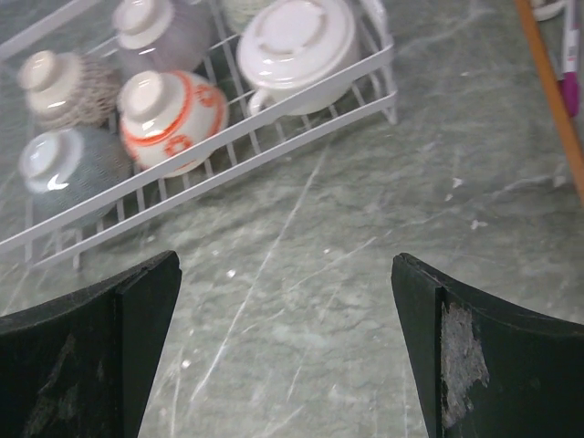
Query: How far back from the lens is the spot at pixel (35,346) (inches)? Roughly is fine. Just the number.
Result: 3
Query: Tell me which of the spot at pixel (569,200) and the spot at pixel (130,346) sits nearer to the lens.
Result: spot at pixel (130,346)
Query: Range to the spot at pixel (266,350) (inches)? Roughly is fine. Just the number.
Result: 13
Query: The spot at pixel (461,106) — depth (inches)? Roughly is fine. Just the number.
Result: 13
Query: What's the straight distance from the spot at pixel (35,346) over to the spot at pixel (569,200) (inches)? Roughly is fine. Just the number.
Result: 14
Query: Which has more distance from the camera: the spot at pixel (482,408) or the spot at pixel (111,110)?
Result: spot at pixel (111,110)
